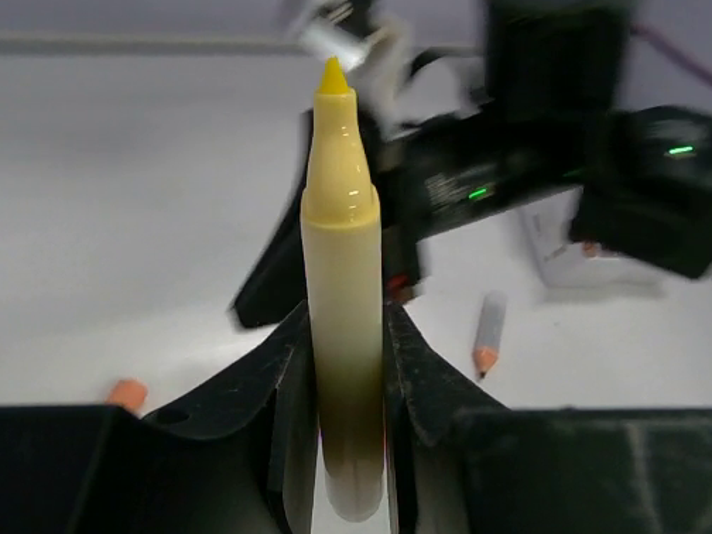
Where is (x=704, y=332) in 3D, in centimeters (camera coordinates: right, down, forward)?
(44.7, 8.4, 69.2)

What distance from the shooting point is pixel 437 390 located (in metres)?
0.09

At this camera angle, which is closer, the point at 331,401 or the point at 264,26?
the point at 331,401

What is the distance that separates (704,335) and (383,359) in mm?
740

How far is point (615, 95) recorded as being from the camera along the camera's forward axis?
244mm

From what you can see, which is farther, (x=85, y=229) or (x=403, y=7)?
(x=403, y=7)

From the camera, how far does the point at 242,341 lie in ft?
1.59

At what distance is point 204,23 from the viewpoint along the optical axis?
638mm

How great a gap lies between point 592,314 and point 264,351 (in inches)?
24.23

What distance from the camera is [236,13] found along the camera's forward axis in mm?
642

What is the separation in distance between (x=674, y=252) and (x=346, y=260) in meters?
0.23

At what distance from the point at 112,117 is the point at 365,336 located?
52.9cm

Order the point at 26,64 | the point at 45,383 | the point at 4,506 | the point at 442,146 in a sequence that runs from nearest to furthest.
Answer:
1. the point at 4,506
2. the point at 442,146
3. the point at 45,383
4. the point at 26,64

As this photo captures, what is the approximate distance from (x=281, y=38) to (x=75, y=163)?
31.0cm

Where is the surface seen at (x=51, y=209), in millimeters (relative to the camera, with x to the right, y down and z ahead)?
(-264, -50, 484)

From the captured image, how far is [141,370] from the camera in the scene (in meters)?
0.45

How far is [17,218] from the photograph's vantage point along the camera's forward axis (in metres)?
0.47

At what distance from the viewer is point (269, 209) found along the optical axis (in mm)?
559

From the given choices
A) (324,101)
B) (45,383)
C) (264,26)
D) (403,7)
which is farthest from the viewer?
(403,7)

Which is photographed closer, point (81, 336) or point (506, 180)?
point (506, 180)

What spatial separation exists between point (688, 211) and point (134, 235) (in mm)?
430

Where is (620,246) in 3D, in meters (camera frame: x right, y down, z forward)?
(0.132, -0.010, 0.270)

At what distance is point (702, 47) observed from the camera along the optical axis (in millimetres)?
763
